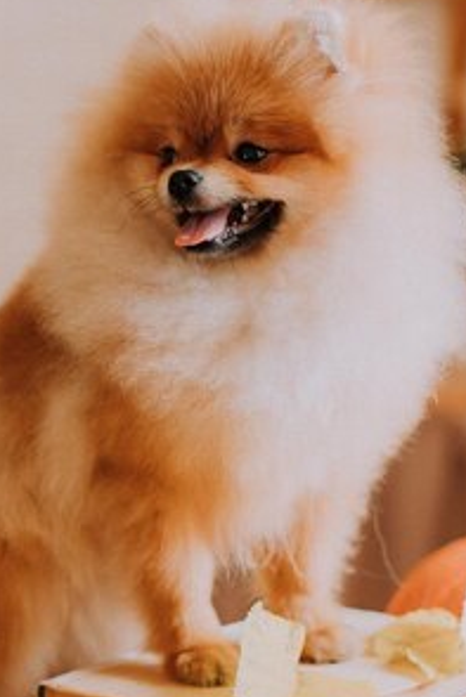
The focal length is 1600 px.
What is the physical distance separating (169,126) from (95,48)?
8.96 feet

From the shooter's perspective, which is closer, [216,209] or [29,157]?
[216,209]

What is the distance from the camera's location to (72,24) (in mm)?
3741

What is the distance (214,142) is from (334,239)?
108 millimetres

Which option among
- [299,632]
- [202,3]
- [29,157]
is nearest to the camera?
[299,632]

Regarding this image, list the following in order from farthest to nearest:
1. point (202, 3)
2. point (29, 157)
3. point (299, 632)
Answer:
point (29, 157), point (202, 3), point (299, 632)

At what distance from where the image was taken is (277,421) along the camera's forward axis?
1049 mm

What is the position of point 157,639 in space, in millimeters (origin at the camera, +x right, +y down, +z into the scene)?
(-53, 203, 1117)

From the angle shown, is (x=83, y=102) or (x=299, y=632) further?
(x=83, y=102)

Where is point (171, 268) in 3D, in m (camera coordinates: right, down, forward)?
(-0.04, -0.05, 1.07)

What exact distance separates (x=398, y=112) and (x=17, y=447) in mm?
367

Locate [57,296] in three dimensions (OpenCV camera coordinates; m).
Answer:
(-0.12, -0.04, 1.11)

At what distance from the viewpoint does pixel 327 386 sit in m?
1.05

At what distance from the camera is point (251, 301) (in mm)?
1066

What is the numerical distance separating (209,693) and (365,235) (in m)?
0.32

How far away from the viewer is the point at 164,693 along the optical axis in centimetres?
100

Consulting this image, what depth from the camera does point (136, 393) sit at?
1071 mm

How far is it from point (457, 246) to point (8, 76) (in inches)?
108

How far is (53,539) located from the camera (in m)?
1.15

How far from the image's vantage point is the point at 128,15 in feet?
12.4

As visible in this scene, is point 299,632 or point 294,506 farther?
point 294,506

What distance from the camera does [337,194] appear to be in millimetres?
1104

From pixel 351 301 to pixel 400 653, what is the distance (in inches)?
9.2
